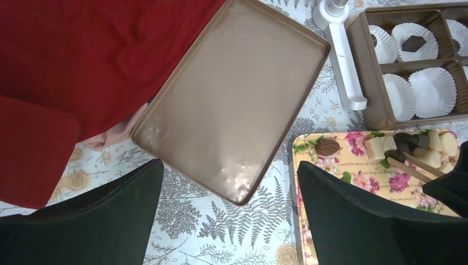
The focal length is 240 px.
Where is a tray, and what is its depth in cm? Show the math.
Location: (215, 122)
Opposite edges: (180, 62), (289, 128)
Span in pixels = sqrt((289 - 180)^2 + (128 - 62)^2) = 127 px
True span ≈ 20.7 cm
Depth = focal length * true span / span in pixels = 240 * 20.7 / 127 = 39.1 cm
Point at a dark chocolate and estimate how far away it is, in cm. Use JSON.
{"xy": [415, 42], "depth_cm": 42.1}
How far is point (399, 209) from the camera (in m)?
0.075
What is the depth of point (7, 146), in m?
0.172
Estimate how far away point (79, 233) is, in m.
0.068
